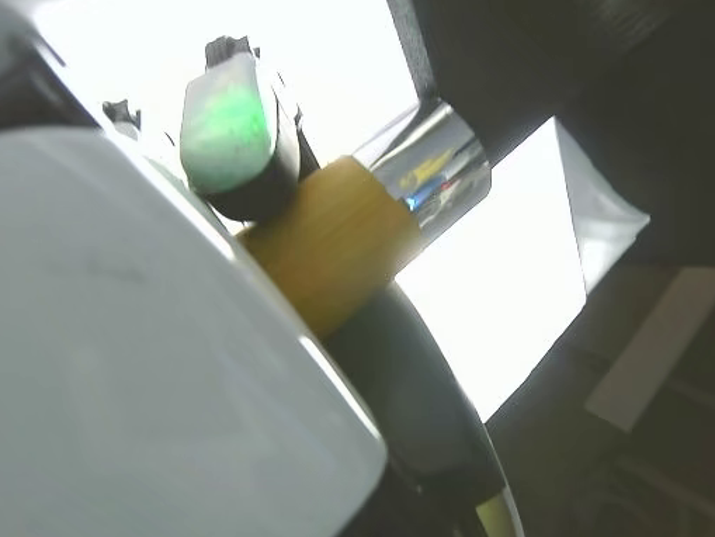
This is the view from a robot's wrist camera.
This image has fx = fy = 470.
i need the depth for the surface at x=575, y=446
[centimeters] 193.0 cm.
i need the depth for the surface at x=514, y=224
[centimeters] 56.0 cm.
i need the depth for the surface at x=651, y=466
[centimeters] 185.8 cm.
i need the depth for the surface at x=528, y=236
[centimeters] 58.1 cm.
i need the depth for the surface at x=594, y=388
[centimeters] 194.6 cm.
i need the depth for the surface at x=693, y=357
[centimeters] 191.0 cm.
